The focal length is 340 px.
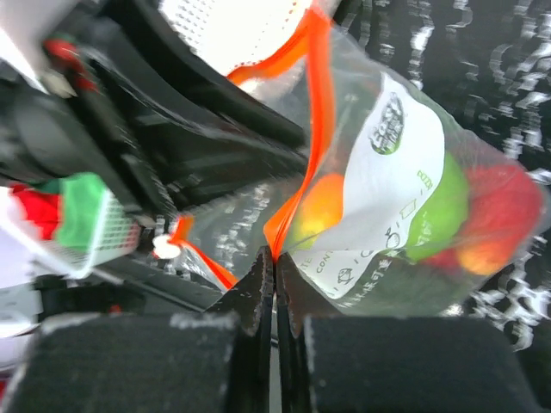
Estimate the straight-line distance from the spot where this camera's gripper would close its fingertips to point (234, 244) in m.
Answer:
0.348

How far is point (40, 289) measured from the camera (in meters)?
0.486

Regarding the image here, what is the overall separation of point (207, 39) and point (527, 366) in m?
0.599

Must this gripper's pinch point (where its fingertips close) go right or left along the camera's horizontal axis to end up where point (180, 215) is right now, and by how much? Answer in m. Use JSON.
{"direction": "left", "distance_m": 0.054}

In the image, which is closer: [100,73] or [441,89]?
[100,73]

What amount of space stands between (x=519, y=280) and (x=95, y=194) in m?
0.558

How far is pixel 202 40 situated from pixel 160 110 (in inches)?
19.13

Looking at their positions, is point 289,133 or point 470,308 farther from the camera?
point 470,308

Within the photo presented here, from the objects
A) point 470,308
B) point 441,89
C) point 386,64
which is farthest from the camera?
point 386,64

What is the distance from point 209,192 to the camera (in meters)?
0.188

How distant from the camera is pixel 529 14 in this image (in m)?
0.332

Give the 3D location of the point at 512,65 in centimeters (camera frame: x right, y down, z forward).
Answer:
(23.5, -14.5, 33.5)

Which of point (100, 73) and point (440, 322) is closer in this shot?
point (440, 322)

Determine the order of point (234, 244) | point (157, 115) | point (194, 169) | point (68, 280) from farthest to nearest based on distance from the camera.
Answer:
point (68, 280), point (234, 244), point (194, 169), point (157, 115)

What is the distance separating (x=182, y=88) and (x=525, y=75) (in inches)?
13.42

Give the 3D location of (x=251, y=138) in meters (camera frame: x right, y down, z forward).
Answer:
(-0.014, -0.036, 0.172)

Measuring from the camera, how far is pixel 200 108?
0.511 ft

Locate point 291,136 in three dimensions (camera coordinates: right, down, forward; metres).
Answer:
(0.007, -0.043, 0.196)

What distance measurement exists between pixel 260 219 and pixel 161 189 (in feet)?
0.984

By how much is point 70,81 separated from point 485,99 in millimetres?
370

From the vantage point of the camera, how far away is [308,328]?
34mm

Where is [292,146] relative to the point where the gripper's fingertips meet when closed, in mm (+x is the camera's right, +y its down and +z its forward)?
(10, -56, 46)

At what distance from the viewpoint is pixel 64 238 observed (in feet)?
1.784

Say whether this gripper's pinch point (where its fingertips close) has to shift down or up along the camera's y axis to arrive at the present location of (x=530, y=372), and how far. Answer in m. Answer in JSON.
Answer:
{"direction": "down", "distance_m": 0.129}

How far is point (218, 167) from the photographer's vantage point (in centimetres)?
17.9

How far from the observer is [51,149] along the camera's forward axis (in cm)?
15.9

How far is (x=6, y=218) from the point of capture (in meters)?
0.644
